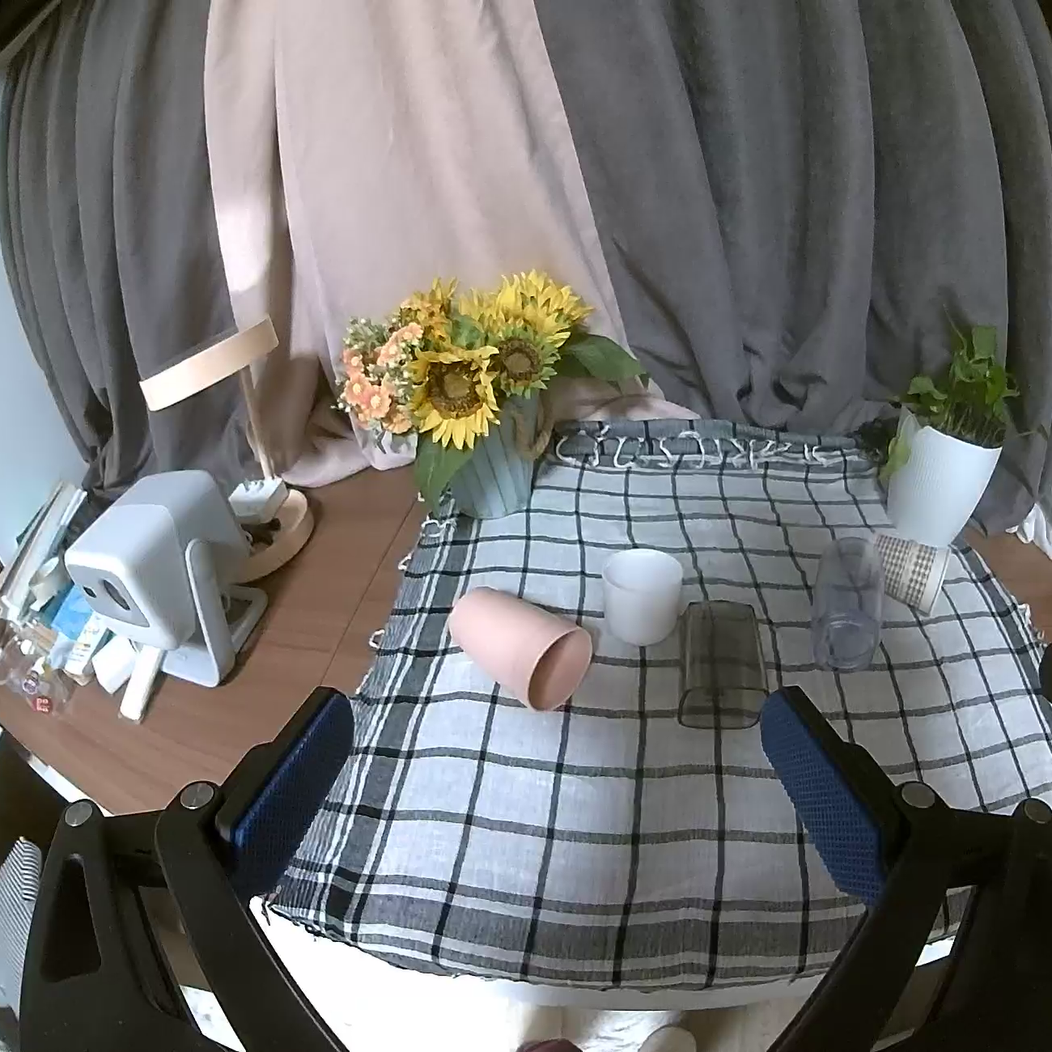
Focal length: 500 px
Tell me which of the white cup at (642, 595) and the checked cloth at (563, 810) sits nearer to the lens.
the checked cloth
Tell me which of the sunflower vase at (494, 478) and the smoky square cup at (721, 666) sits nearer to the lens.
the smoky square cup
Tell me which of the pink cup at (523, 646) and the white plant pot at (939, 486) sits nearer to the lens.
the pink cup
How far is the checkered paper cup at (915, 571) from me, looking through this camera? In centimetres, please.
39.7 cm
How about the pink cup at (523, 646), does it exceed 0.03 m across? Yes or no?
yes
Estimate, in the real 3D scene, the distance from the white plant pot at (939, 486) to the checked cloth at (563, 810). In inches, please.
20.3 in
